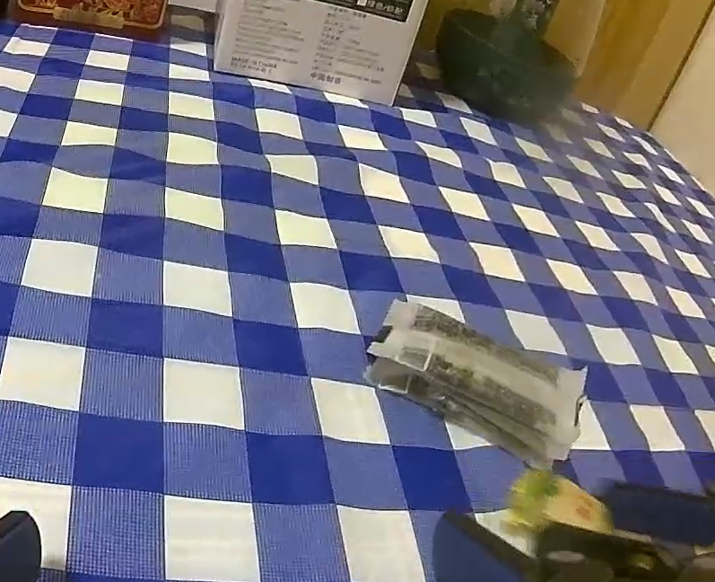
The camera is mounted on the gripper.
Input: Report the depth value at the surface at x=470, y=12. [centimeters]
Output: 52.3
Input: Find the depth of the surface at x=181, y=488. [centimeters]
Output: 19.2
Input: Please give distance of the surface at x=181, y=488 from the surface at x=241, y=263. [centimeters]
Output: 12.1
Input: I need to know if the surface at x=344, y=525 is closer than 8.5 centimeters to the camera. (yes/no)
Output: no
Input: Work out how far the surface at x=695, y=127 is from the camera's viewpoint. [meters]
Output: 0.705
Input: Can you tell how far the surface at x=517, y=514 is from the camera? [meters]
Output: 0.229
